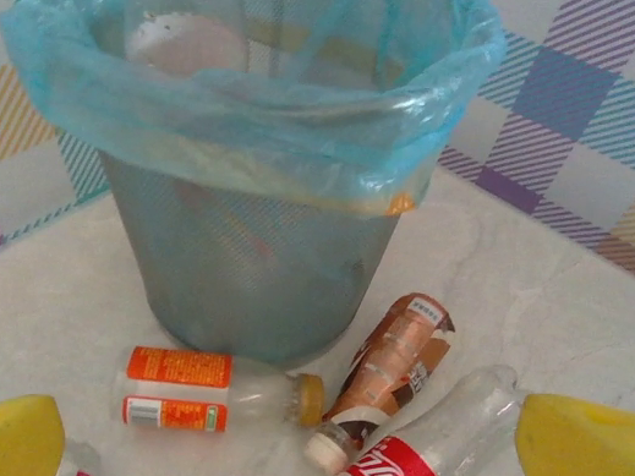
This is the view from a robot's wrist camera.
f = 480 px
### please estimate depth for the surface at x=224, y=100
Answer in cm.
18.9

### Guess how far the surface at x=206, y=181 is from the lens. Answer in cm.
20.1

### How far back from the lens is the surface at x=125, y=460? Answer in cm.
35.5

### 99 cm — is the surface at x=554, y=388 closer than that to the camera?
yes

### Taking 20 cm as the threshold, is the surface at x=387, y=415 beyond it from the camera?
yes

